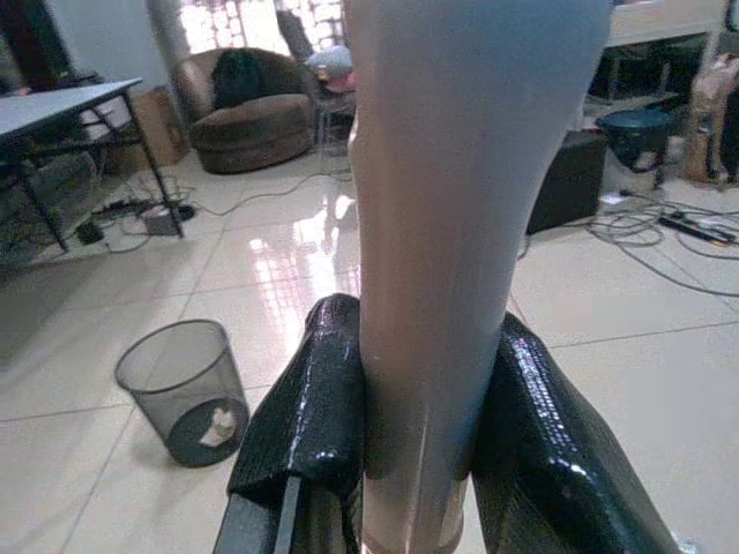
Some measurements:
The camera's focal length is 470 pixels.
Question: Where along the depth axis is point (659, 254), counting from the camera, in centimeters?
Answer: Relative to the camera, point (659, 254) sits at a depth of 141.6 centimeters.

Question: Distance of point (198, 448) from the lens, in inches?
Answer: Point (198, 448) is at a depth of 37.2 inches.

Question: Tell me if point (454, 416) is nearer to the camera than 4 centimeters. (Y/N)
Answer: N

